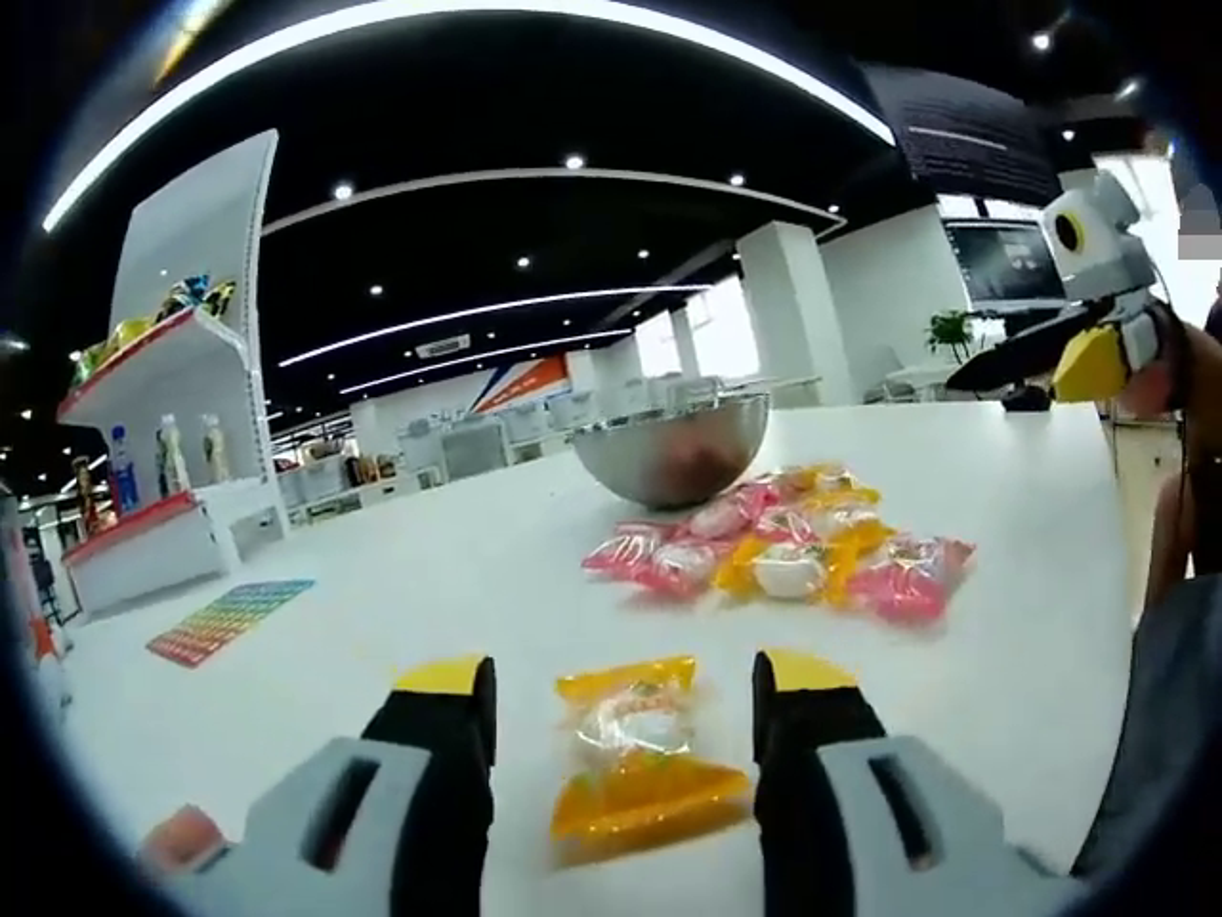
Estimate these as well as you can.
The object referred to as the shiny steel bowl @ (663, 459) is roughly 14.7 cm long.
